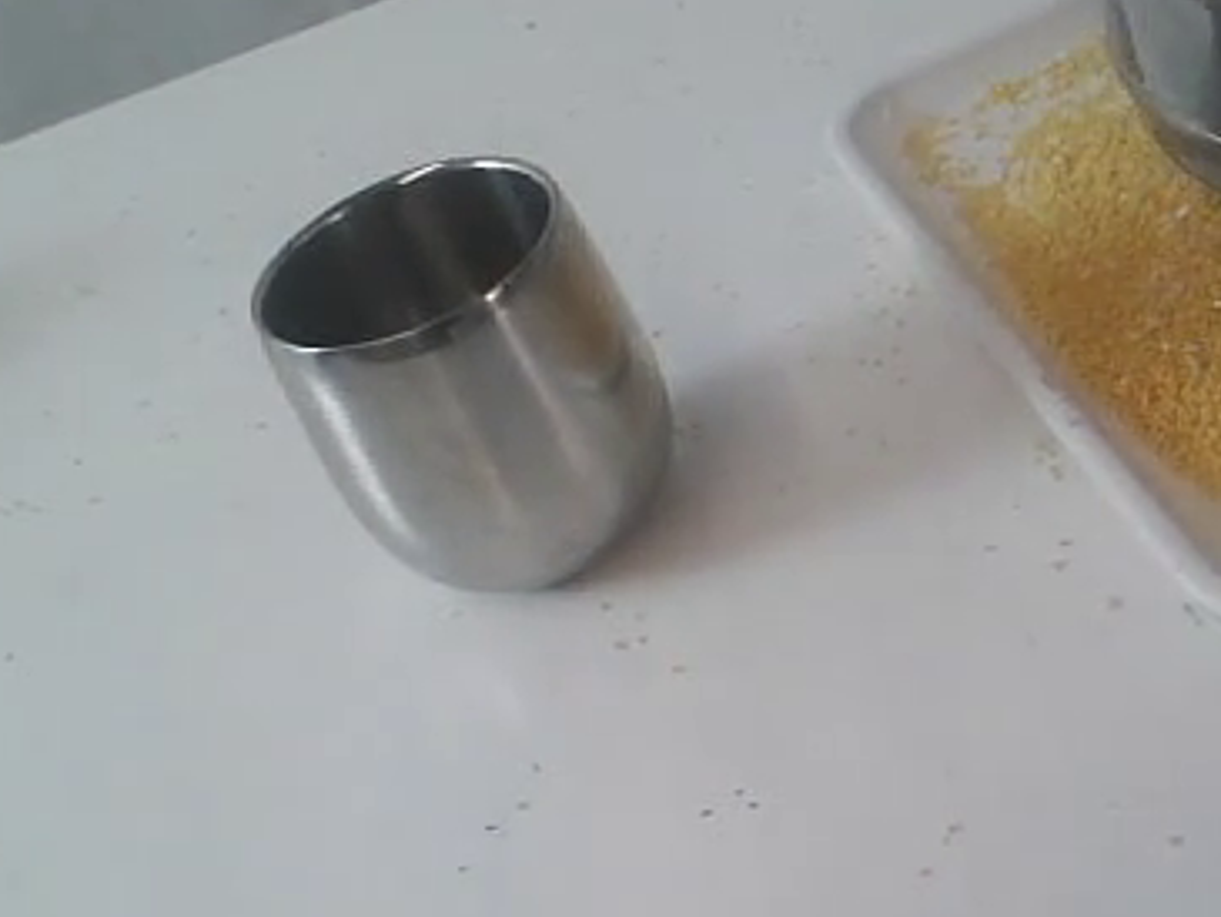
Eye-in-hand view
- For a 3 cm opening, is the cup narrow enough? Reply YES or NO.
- NO.
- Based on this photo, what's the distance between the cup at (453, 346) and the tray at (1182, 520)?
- 14.8 cm.
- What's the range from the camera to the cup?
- 31.8 cm.
